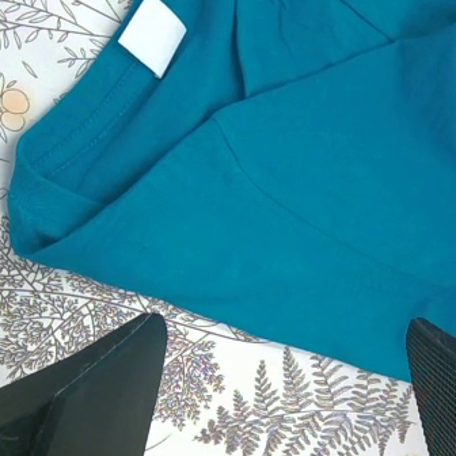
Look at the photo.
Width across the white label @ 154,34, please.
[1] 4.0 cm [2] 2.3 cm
2
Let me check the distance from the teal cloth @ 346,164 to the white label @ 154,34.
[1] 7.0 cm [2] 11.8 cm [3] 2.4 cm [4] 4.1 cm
2
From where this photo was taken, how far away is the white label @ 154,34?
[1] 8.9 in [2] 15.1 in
1
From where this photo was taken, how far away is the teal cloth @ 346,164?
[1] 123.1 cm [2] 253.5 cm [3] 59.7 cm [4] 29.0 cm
4
